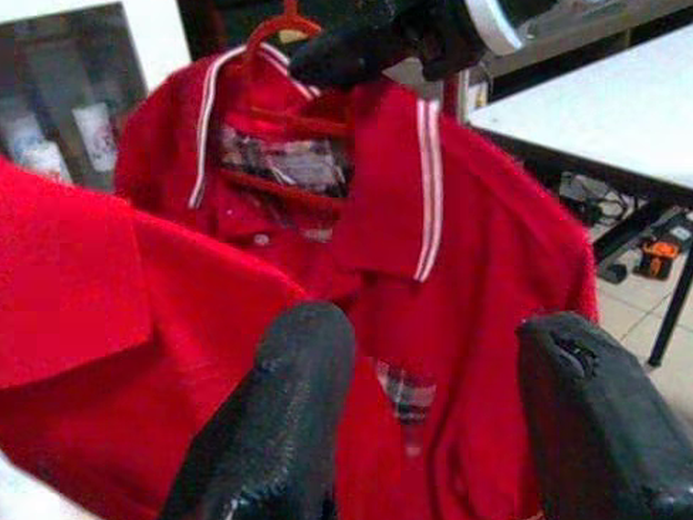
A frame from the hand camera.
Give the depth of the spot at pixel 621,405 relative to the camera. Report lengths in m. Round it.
0.07 meters
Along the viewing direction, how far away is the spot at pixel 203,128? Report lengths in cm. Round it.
36 centimeters
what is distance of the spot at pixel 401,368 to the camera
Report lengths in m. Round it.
0.37 meters
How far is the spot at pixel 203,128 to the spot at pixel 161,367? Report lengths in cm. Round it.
18 centimeters
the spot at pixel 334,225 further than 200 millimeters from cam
Yes
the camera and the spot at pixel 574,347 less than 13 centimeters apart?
Yes
